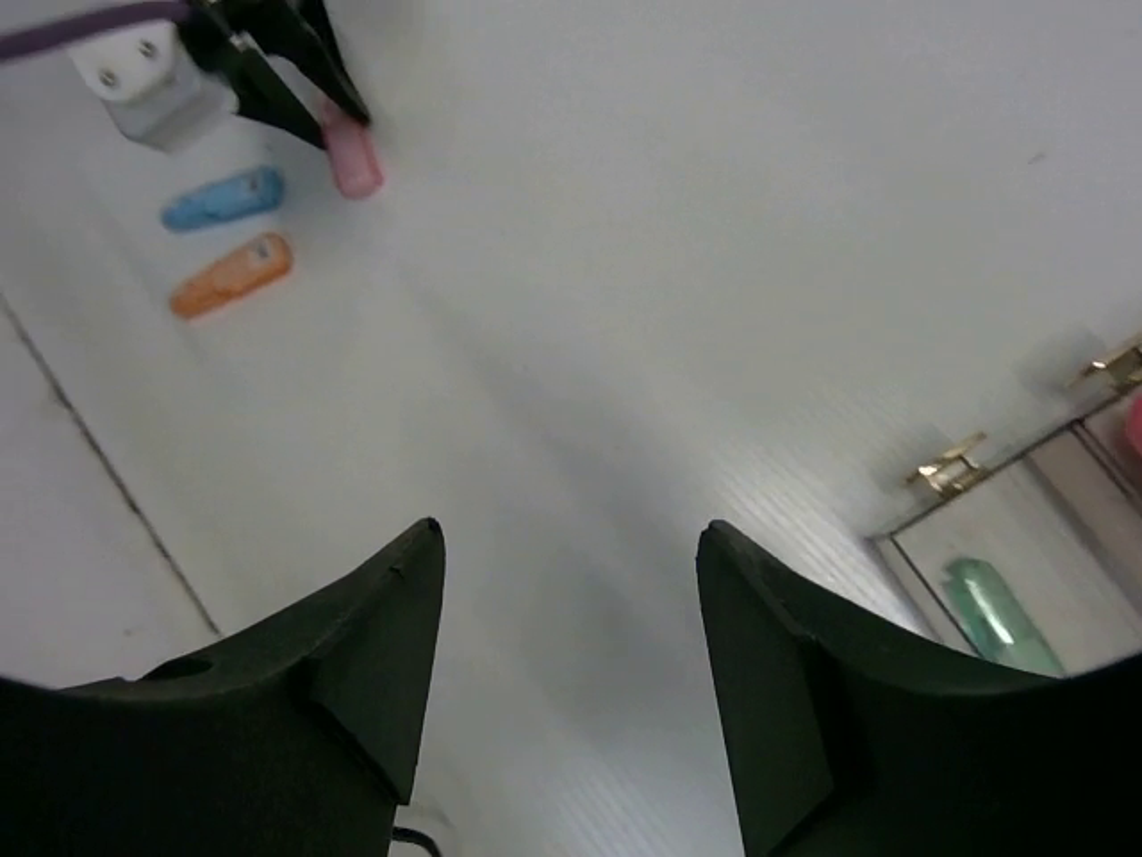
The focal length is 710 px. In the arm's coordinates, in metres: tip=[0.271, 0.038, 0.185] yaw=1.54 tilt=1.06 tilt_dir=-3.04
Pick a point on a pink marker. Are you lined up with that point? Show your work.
Pink marker: at (359, 177)
Going straight down, the gripper lands at: (672, 557)
Gap right in the image ≈ -0.178 m
Gap up in the image ≈ 0.225 m
Image right, in the arm's axes = (cos(yaw), sin(yaw)) = (cos(1.54), sin(1.54)) = (0.031, 1.000)
Image up, in the arm's axes = (-sin(yaw), cos(yaw)) = (-1.000, 0.031)
Move = gap right × image right + gap up × image up = -0.178 × (0.031, 1.000) + 0.225 × (-1.000, 0.031) = (-0.231, -0.171) m
New position = tip + move = (0.271, 0.038) + (-0.231, -0.171) = (0.040, -0.133) m
Length of the move = √((-0.231)² + (-0.171)²) = 0.287 m
Lined up (within 0.02 m)? 0.287 ≥ 0.02, so no
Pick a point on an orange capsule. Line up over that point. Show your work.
Orange capsule: at (263, 259)
Going straight down, the gripper lands at: (672, 557)
Gap right in the image ≈ -0.237 m
Gap up in the image ≈ 0.176 m
Image right, in the arm's axes = (cos(yaw), sin(yaw)) = (cos(1.54), sin(1.54)) = (0.031, 1.000)
Image up, in the arm's axes = (-sin(yaw), cos(yaw)) = (-1.000, 0.031)
Move = gap right × image right + gap up × image up = -0.237 × (0.031, 1.000) + 0.176 × (-1.000, 0.031) = (-0.183, -0.232) m
New position = tip + move = (0.271, 0.038) + (-0.183, -0.232) = (0.088, -0.194) m
Length of the move = √((-0.183)² + (-0.232)²) = 0.295 m
Lined up before the move (within 0.02 m)? 0.295 ≥ 0.02, so no
